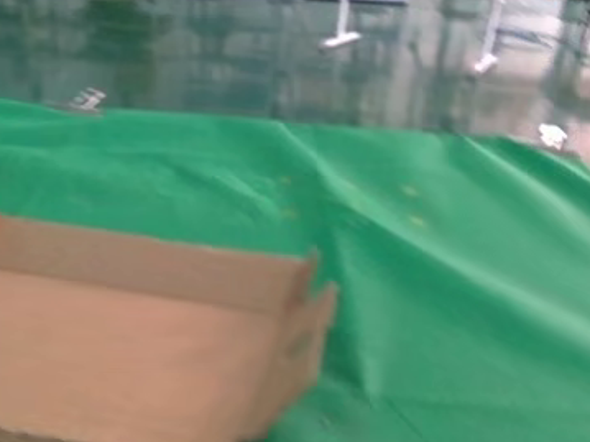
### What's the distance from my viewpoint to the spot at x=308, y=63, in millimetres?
The camera is 3557 mm from the spot at x=308, y=63.

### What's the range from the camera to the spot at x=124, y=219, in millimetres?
Maybe 516 mm.

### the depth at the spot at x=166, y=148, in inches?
Looks like 25.4 in.

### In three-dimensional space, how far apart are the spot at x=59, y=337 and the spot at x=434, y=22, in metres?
Roughly 4.264 m.

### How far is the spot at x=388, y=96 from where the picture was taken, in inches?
Roughly 124.8 in.

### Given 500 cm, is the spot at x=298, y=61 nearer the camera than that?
Yep.

